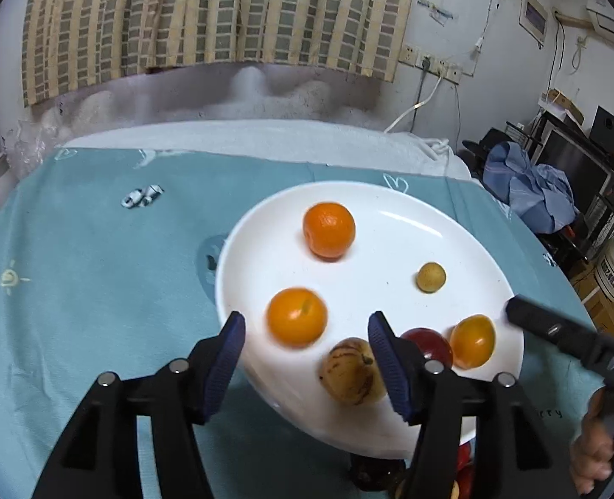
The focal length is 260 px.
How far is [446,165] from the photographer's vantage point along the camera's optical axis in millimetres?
415

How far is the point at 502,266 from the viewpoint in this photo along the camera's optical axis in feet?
0.795

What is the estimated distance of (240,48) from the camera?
0.643 meters

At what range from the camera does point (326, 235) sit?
0.653 feet

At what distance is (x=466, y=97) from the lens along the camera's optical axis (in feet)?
2.913

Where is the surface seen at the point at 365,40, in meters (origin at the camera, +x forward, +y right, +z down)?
(0.632, 0.190, -0.678)

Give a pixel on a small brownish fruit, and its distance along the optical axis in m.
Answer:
(431, 277), 0.201 m

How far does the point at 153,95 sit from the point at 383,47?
0.809m

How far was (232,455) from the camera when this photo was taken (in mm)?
108

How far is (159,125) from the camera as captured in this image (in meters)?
0.413

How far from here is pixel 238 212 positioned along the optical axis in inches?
9.96

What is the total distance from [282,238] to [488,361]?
0.666ft

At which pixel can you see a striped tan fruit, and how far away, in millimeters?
(350,376), 123 millimeters

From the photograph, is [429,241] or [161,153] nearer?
[429,241]

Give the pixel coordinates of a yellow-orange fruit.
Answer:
(472, 341)

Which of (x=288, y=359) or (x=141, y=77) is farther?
(x=141, y=77)

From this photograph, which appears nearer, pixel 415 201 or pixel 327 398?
pixel 327 398

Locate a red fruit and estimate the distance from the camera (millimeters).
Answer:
(429, 343), 133 millimeters

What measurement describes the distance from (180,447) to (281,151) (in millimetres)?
386

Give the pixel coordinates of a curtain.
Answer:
[220, 22]

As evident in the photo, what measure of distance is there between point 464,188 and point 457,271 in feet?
0.628

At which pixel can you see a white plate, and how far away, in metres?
(391, 252), 0.242 metres

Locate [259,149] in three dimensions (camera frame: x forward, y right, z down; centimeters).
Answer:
(37.3, -7.3, -15.2)
